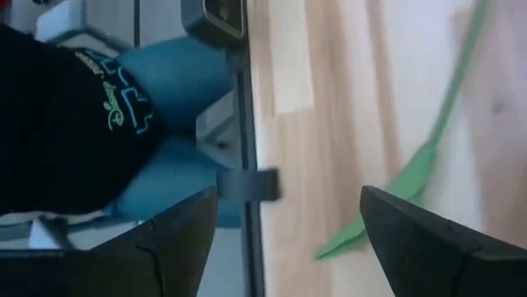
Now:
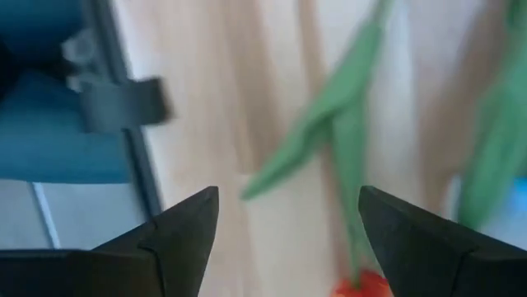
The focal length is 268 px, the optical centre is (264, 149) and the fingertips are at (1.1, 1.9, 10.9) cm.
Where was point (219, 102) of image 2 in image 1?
[318, 190]
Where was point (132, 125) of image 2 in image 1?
[252, 200]
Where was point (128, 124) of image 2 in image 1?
[250, 199]
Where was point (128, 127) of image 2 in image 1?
[250, 201]
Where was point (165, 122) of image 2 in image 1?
[277, 200]
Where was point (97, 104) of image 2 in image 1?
[232, 182]
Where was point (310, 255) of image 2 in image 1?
out of view
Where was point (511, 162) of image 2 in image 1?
out of view
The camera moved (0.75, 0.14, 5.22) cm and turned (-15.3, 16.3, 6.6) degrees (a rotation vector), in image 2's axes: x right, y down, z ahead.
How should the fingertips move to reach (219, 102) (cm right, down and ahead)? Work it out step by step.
In image 1: (318, 190)
Lens distortion: small
Corrected for the turn = (318, 190) rotated by (15.3, -16.3, -6.6) degrees = (241, 116)
Disparity in x = 241 - 219 = 22 px
Pixels from centre = 241 - 264 = -23 px
Depth = (focal length × move right - pixels from centre × move ahead) / disparity = (268 × 0.75 - (-23) × 5.22) / 22 = (201 - (-120.06)) / 22 = 321.06 / 22 = 14.6 cm
Right of the camera = (x - centre x) × depth / focal length = (219 - 264) × 14.6 / 268 = -2.5 cm
Down from the camera = (y - centre y) × depth / focal length = (102 - 149) × 14.6 / 268 = -2.6 cm
From the fingertips = (right, down, depth) - fingertips = (-2.5, -2.6, 14.6) - (1.1, 1.9, 10.9) = (-3.6, -4.5, 3.7) cm
Between the fingers? no
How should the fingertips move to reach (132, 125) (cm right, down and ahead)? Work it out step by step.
In image 1: (252, 200)
Lens distortion: small
Corrected for the turn = (252, 200) rotated by (15.3, -16.3, -6.6) degrees = (175, 134)
Disparity in x = 175 - 132 = 43 px
Pixels from centre = 175 - 264 = -89 px
Depth = (focal length × move right - pixels from centre × move ahead) / disparity = (268 × 0.75 - (-89) × 5.22) / 43 = (201 - (-464.58)) / 43 = 665.58 / 43 = 15.5 cm
Right of the camera = (x - centre x) × depth / focal length = (132 - 264) × 15.5 / 268 = -7.6 cm
Down from the camera = (y - centre y) × depth / focal length = (125 - 149) × 15.5 / 268 = -1.4 cm
From the fingertips = (right, down, depth) - fingertips = (-7.6, -1.4, 15.5) - (1.1, 1.9, 10.9) = (-8.7, -3.3, 4.6) cm
Between the fingers? no
